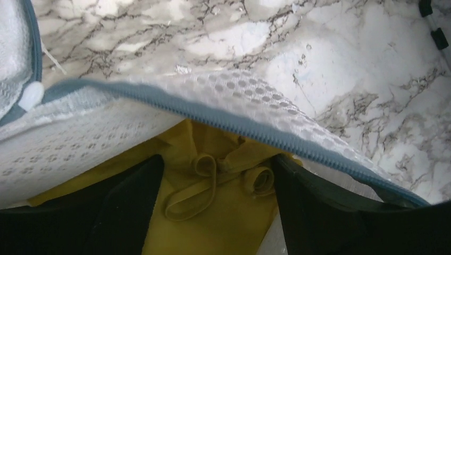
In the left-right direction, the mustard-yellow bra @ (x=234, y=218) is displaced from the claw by 12 mm right.
